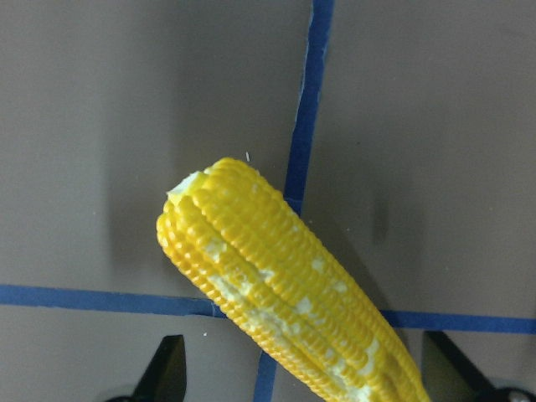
Q: Which gripper-frame move puts the fingers right at the corn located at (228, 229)?
A: Move 1.1 inches left, 2.0 inches up and 0.7 inches back.
